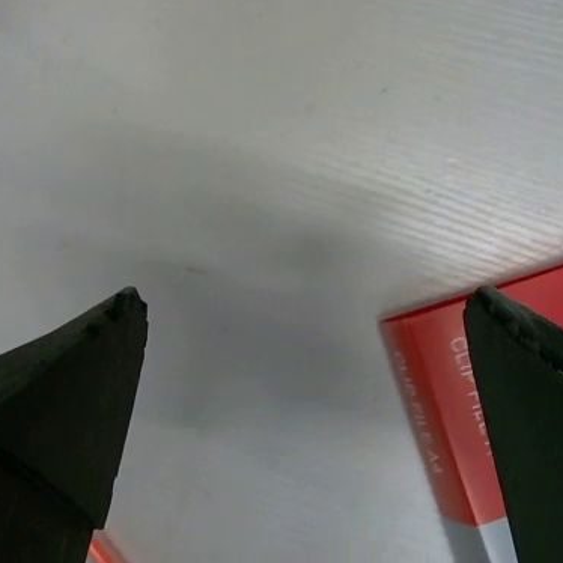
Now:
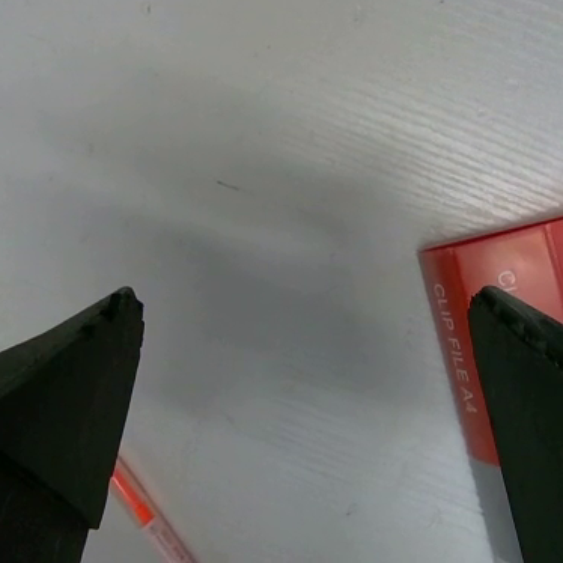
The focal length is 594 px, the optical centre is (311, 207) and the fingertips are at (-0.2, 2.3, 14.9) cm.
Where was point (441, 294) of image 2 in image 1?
[402, 362]
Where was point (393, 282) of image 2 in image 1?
[357, 351]
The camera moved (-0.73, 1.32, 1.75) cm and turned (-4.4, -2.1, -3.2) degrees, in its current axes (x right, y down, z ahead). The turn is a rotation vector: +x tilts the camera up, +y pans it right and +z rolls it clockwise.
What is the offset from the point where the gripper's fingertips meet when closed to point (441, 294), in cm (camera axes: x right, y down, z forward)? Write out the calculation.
In image 1: (402, 362)
Lens distortion: small
Without the rotation = (402, 362) rotated by (4.4, 2.1, 3.2) degrees = (415, 320)
Parallax in x = 415 - 441 = -26 px
Pixels from centre = 415 - 311 = 104 px
Depth = (focal length · move right - pixels from centre · move ahead) / parallax = (594 · (-0.73) - 104 · 1.75) / (-26) = (-433.62 - 182) / (-26) = -615.62 / (-26) = 23.7 cm
Right of the camera = (x - centre x) · depth / focal length = (441 - 311) · 23.7 / 594 = 5.2 cm
Down from the camera = (y - centre y) · depth / focal length = (294 - 207) · 23.7 / 594 = 3.5 cm
Offset = (right, down, depth) - fingertips = (5.2, 3.5, 23.7) - (-0.2, 2.3, 14.9) = (5.4, 1.2, 8.8) cm
Is that point where the fingertips would close? no
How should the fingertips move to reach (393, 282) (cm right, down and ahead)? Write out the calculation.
In image 1: (357, 351)
Lens distortion: small
Without the rotation = (357, 351) rotated by (4.4, 2.1, 3.2) degrees = (371, 307)
Parallax in y = 307 - 282 = 25 px
Pixels from centre = 307 - 207 = 100 px
Depth = (focal length · move down - pixels from centre · move ahead) / parallax = (594 · 1.32 - 100 · 1.75) / 25 = (784.08 - 175) / 25 = 609.08 / 25 = 24.4 cm
Right of the camera = (x - centre x) · depth / focal length = (393 - 311) · 24.4 / 594 = 3.4 cm
Down from the camera = (y - centre y) · depth / focal length = (282 - 207) · 24.4 / 594 = 3.1 cm
Offset = (right, down, depth) - fingertips = (3.4, 3.1, 24.4) - (-0.2, 2.3, 14.9) = (3.6, 0.8, 9.5) cm
Is that point where the fingertips would close? no
